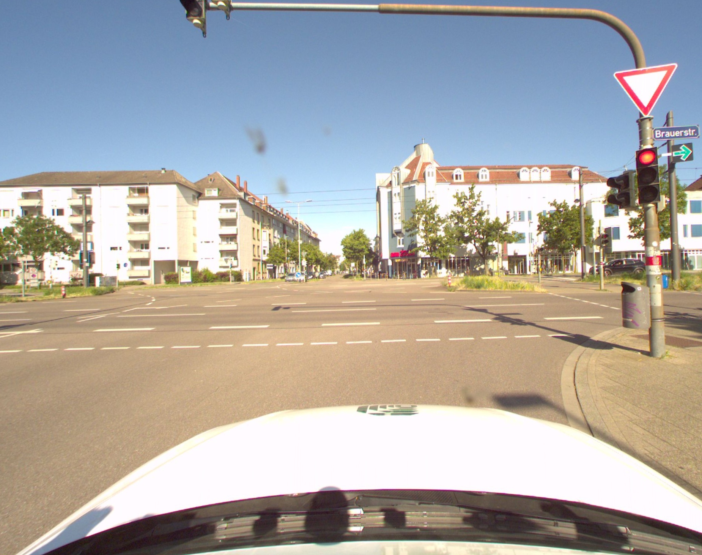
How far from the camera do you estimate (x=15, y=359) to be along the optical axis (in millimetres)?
7179

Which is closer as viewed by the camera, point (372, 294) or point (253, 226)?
point (372, 294)

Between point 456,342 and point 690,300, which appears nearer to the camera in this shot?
point 456,342

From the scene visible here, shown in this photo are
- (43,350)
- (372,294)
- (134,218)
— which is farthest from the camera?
(134,218)

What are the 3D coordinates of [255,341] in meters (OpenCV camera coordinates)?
(-1.98, 1.33, 8.12)

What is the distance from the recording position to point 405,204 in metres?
53.2

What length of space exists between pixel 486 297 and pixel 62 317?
641 inches

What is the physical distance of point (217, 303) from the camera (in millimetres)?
17674

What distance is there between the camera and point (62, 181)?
59.3 meters

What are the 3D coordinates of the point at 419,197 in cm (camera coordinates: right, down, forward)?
(1027, -1164, 5316)

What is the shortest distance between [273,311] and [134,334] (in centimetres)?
478

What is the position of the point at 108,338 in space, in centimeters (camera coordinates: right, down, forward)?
(-556, 137, 913)

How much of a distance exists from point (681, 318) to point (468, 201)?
41903mm

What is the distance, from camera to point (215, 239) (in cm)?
6342

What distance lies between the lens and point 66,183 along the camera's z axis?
58.1 metres

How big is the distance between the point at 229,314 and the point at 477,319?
8.25 m

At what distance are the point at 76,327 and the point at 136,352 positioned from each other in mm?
5244

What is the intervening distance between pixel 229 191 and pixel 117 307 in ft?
164

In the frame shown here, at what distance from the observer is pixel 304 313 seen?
41.1 ft

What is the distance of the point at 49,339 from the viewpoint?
30.7 feet

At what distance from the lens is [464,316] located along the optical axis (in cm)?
1048

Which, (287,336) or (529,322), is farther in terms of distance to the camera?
(529,322)

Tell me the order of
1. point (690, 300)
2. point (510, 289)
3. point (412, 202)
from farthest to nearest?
point (412, 202)
point (510, 289)
point (690, 300)
